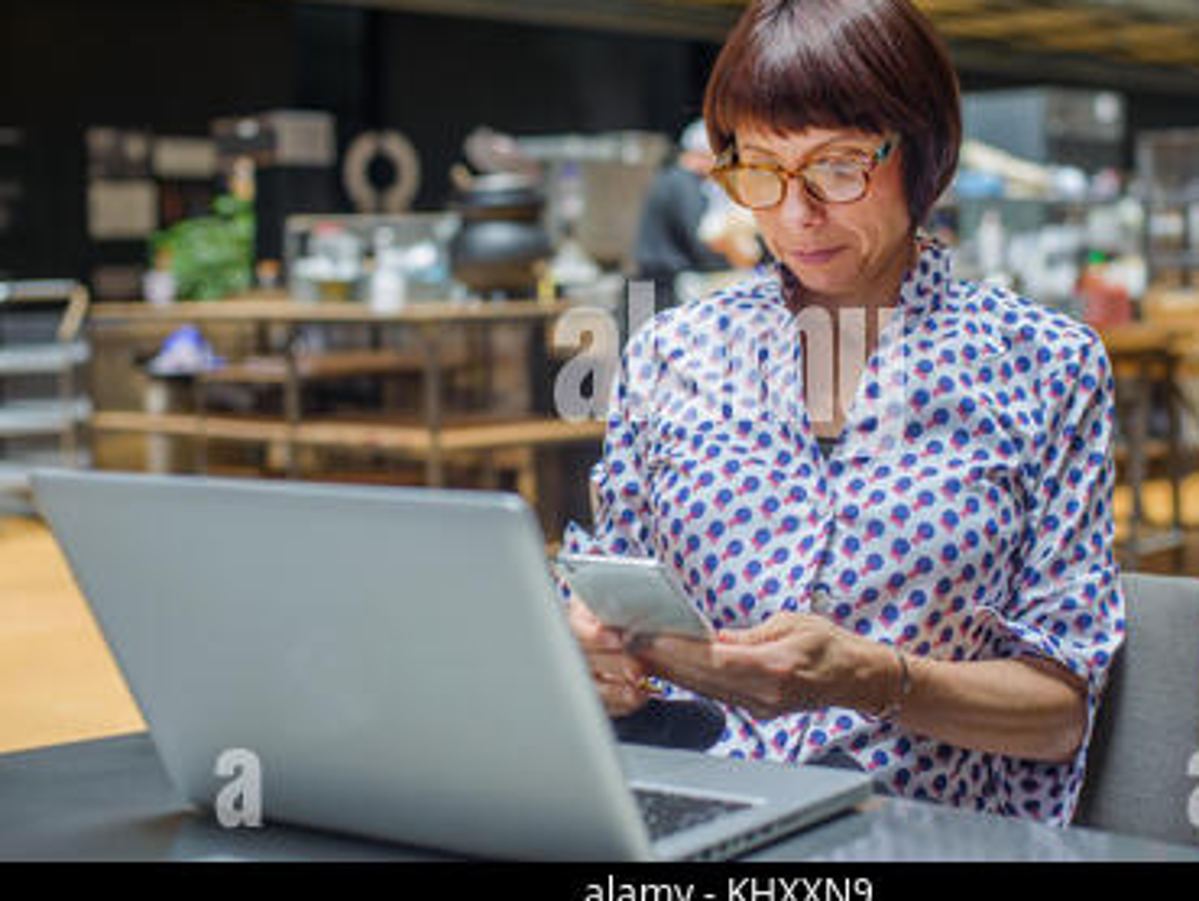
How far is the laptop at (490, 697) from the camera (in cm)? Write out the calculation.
Edges: (34, 481), (868, 796)
Real size ~ 41.7 cm
Apparent size = sqrt((868 - 34)**2 + (796 - 481)**2) = 892 px
Focal length ~ 1720 px
Depth = focal length * real size / apparent size = 1720 * 41.7 / 892 = 80.4 cm
